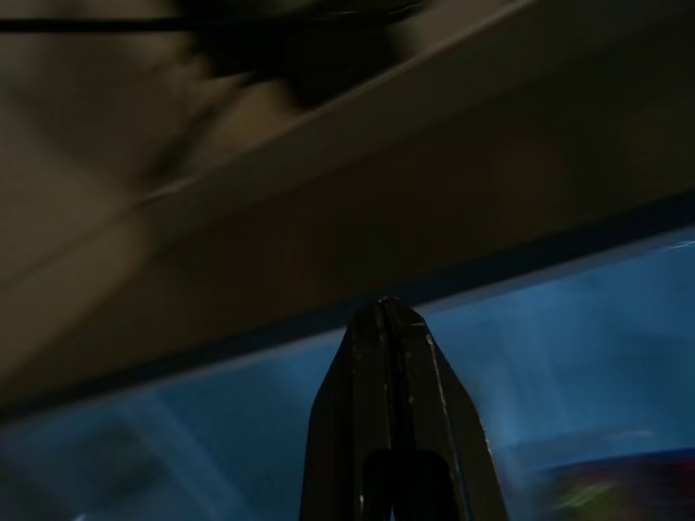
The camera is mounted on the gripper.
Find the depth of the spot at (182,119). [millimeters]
About 826 millimeters
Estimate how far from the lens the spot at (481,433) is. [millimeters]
About 68 millimeters
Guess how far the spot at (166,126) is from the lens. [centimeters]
About 82.1 centimeters
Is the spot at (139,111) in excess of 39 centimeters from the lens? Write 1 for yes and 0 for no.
1
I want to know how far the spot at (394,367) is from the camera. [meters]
About 0.081 meters
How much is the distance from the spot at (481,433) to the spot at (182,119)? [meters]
About 0.883 meters
